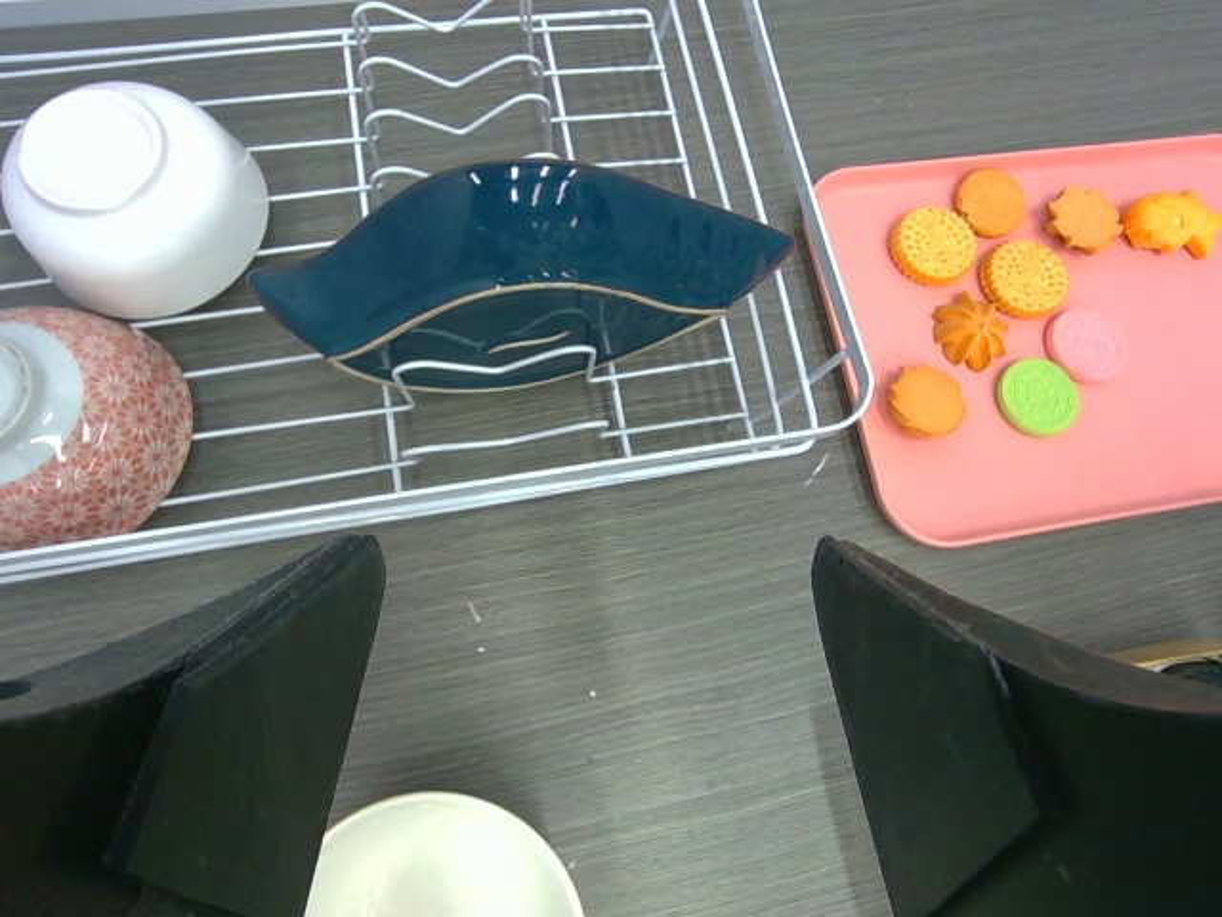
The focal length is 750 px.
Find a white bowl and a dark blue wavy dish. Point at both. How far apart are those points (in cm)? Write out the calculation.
White bowl: at (134, 195), depth ≈ 30.9 cm
Dark blue wavy dish: at (493, 266), depth ≈ 25.3 cm
Difference in the image plane ≈ 16.5 cm
Depth difference = 30.9 - 25.3 = 5.6 cm
Distance = sqrt(difference in the image plane^2 + depth difference^2) = sqrt(16.5^2 + 5.6^2) = 17.4 cm
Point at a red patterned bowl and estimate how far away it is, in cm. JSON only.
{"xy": [96, 402], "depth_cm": 29.7}
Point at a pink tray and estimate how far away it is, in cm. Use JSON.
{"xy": [1138, 453], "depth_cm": 40.4}
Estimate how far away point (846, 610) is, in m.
0.13
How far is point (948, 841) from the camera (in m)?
0.09
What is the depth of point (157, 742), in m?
0.07
